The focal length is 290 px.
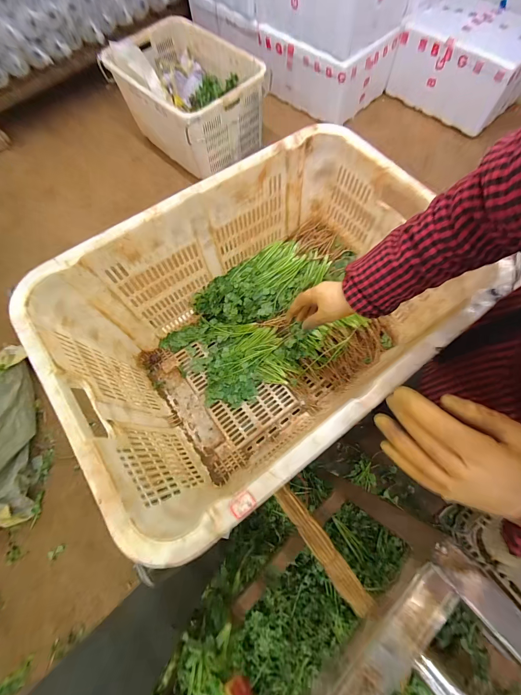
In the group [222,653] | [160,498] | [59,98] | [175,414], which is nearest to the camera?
[160,498]

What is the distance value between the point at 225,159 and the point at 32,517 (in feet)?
5.72

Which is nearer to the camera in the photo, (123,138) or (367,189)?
(367,189)

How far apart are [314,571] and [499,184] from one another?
964mm

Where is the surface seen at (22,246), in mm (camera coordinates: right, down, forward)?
(-1256, -540, 1544)

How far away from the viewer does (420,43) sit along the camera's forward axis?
1574mm

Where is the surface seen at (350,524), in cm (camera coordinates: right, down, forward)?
(28.3, 55.0, 91.2)

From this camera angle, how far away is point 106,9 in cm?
158.9

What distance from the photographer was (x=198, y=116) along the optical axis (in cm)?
120.3

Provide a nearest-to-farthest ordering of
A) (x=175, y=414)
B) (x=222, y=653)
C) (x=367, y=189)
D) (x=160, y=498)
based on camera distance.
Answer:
(x=160, y=498), (x=222, y=653), (x=367, y=189), (x=175, y=414)

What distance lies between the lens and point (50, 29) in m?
1.55

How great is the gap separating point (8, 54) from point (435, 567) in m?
2.51

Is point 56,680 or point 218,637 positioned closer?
point 56,680

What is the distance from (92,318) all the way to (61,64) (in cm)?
200.2

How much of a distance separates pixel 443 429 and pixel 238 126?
5.471ft

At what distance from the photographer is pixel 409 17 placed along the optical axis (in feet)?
5.33

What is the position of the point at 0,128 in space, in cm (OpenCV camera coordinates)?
(-154.4, -130.5, 171.5)

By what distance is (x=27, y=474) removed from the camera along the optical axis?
1.01 m

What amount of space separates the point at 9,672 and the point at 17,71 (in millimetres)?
2503

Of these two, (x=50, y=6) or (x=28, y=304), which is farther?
(x=50, y=6)

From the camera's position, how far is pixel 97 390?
1.582 ft

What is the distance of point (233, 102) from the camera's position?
127.3 cm

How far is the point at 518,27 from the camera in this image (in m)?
1.49
